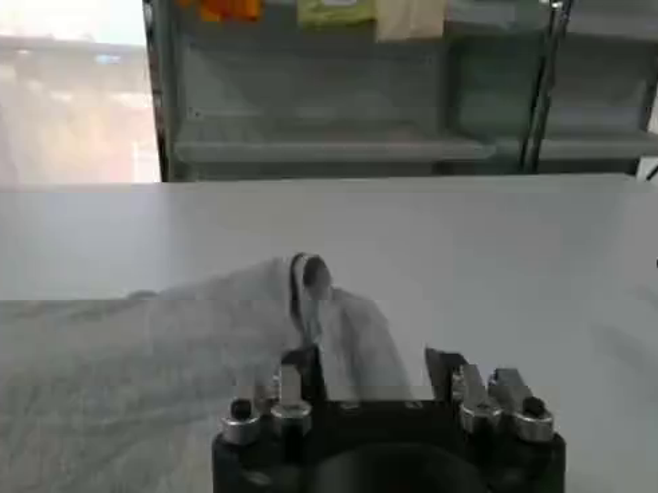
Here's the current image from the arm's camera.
Q: Camera distance of point (19,335)? Report lengths in m. Digits only.
A: 0.273
Q: Could you tell me how far apart point (574,310) and point (280,224) really are? Report lengths in m. Digits only.
A: 0.285
Q: How much depth separates point (184,462) from point (574,310)? Report lengths in m. Digits only.
A: 0.140
Q: In terms of distance from the camera, does point (95,395) exceed point (303,172)? Return a boolean.
A: false
Q: Range to point (280,224)? Report lengths in m. Digits only.
A: 0.468
Q: How far into the scene is point (132,63), counting from the camera? Report lengths in m. Digits only.
A: 1.501
Q: Checking: how far is point (303,172) from point (184,462)? Report lengths in m. Digits only.
A: 1.363
